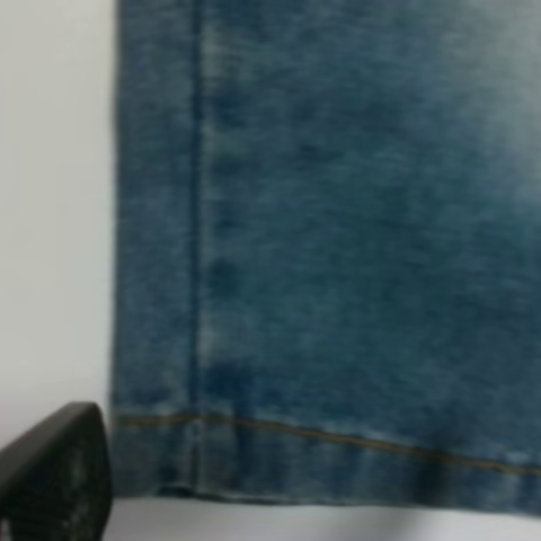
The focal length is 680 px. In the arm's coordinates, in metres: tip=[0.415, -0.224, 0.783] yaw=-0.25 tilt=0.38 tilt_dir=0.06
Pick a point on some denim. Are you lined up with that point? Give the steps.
Denim: pixel (410, 220)
Going straight down, the gripper lands at: (297, 366)
Error right in the image ≈ 0.026 m
Error up in the image ≈ 0.031 m
Image right, in the arm's axes = (cos(yaw), sin(yaw)) = (cos(-0.25), sin(-0.25)) = (0.969, -0.247)
Image up, in the arm's axes = (-sin(yaw), cos(yaw)) = (0.247, 0.969)
Move = error right × image right + error up × image up = 0.026 × (0.969, -0.247) + 0.031 × (0.247, 0.969) = (0.033, 0.024) m
Target = tip + move = (0.415, -0.224) + (0.033, 0.024) = (0.448, -0.200) m
Length of the move = √(0.033² + 0.024²) = 0.041 m
Lined up (within 0.02 m)? 0.041 ≥ 0.02, so no
